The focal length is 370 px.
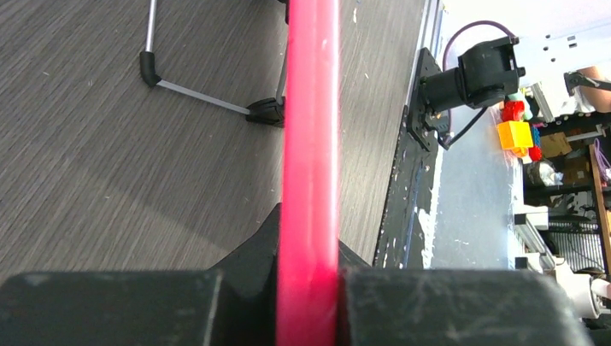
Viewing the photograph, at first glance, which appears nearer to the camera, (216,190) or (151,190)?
(151,190)

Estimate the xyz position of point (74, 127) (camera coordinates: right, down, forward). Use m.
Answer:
(-0.147, -0.029, 0.232)

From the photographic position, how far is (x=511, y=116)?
96.8 cm

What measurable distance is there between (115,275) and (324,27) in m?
0.055

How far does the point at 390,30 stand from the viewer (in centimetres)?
59.3

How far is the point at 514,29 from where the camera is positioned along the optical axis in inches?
32.41

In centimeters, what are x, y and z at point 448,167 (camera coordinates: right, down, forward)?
(25.3, -0.9, 65.8)

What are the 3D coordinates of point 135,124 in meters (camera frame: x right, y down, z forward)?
(-0.122, -0.035, 0.261)

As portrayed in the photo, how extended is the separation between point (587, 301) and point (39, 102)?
1125mm

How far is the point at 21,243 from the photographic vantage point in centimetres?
20.2

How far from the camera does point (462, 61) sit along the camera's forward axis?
56.8 centimetres

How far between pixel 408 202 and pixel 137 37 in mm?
401

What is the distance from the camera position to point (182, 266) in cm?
26.8

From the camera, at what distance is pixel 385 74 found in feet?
1.814

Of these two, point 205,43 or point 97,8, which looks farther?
point 205,43

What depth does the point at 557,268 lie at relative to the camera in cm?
97.7

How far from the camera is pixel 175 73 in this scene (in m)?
0.291

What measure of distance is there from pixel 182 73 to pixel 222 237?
13.6 cm

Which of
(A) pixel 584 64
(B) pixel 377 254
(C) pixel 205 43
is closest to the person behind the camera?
(C) pixel 205 43

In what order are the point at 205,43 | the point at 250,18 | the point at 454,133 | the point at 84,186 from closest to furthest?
the point at 84,186, the point at 205,43, the point at 250,18, the point at 454,133

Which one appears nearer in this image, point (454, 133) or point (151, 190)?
point (151, 190)

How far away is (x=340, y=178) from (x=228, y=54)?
183 mm

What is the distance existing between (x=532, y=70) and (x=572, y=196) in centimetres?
366.0
